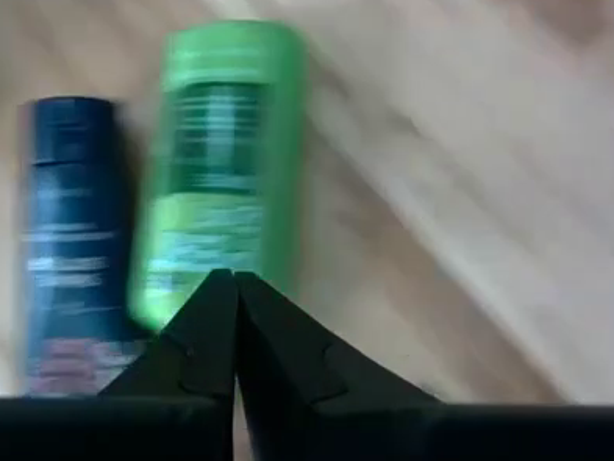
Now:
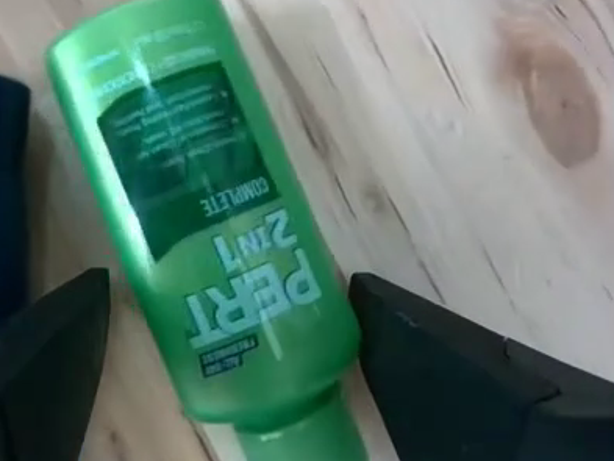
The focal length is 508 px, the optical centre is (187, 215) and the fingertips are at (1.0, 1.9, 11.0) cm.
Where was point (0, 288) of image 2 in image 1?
[118, 241]
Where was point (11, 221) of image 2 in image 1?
[120, 194]
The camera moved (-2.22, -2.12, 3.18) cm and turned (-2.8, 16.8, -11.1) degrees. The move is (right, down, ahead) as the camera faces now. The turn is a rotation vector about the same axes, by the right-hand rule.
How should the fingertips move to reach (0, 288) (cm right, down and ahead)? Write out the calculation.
Match in image 1: (118, 241)
Lens distortion: small
With the camera's turn undone = (118, 241) rotated by (2.8, -16.8, 11.1) degrees = (-46, 187)
Parallax in y = 187 − 288 = -101 px
Pixels from centre = 187 − 215 = -28 px
Depth = (focal length × move down − pixels from centre × move ahead) ÷ parallax = (508 × (-2.12) − (-28) × 3.18) ÷ (-101) = (-1076.96 − (-89.04)) ÷ (-101) = -987.92 ÷ (-101) = 9.8 cm
Right of the camera = (x − centre x) × depth ÷ focal length = (0 − 187) × 9.8 ÷ 508 = -3.6 cm
Down from the camera = (y − centre y) × depth ÷ focal length = (288 − 215) × 9.8 ÷ 508 = 1.4 cm
Offset = (right, down, depth) − fingertips = (-3.6, 1.4, 9.8) − (1.0, 1.9, 11.0) = (-4.6, -0.5, -1.2) cm
Would closing now pinch that exact spot? maybe
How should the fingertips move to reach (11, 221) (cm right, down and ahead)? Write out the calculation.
Match in image 1: (120, 194)
Lens distortion: small
With the camera's turn undone = (120, 194) rotated by (2.8, -16.8, 11.1) degrees = (-34, 137)
Parallax in y = 137 − 221 = -84 px
Pixels from centre = 137 − 215 = -78 px
Depth = (focal length × move down − pixels from centre × move ahead) ÷ parallax = (508 × (-2.12) − (-78) × 3.18) ÷ (-84) = (-1076.96 − (-248.04)) ÷ (-84) = -828.92 ÷ (-84) = 9.9 cm
Right of the camera = (x − centre x) × depth ÷ focal length = (11 − 187) × 9.9 ÷ 508 = -3.4 cm
Down from the camera = (y − centre y) × depth ÷ focal length = (221 − 215) × 9.9 ÷ 508 = 0.1 cm
Offset = (right, down, depth) − fingertips = (-3.4, 0.1, 9.9) − (1.0, 1.9, 11.0) = (-4.4, -1.8, -1.1) cm
Would closing now pinch that exact spot? no
